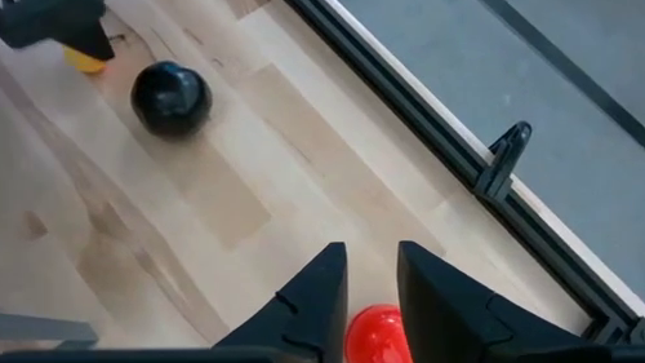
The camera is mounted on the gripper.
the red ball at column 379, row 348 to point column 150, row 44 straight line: 12.4 inches
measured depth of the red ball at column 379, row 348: 10.5 inches
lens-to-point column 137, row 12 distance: 15.2 inches
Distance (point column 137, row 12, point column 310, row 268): 15.0 inches
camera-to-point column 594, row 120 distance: 56.9 inches
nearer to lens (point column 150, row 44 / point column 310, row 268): point column 310, row 268
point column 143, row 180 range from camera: 13.1 inches
